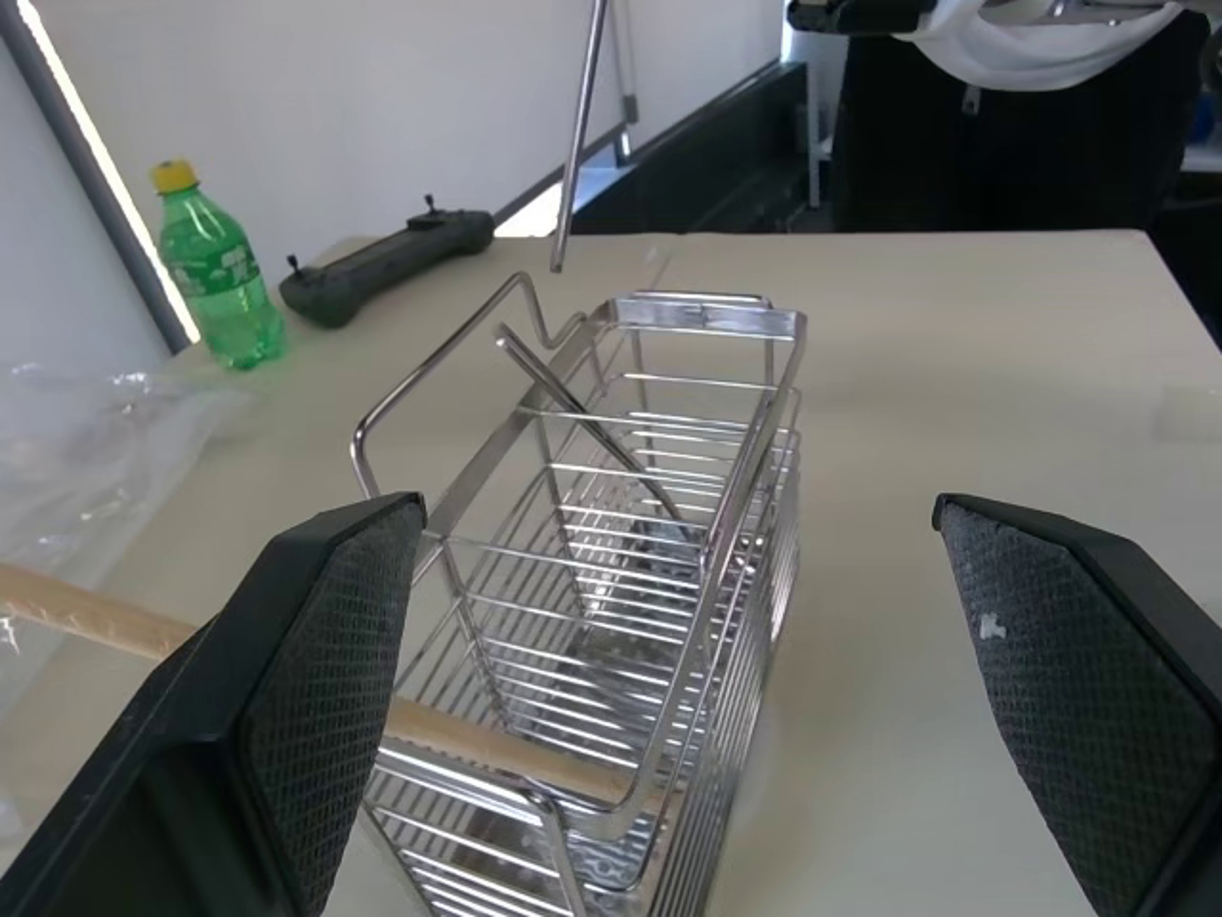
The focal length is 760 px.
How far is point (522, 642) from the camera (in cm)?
32.7
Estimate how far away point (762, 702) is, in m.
0.311
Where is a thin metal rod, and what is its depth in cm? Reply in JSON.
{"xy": [554, 388], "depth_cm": 25.6}
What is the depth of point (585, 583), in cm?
33.3
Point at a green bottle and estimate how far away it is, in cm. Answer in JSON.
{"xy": [216, 266], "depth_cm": 58.4}
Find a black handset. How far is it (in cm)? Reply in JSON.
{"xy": [392, 258], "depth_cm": 71.9}
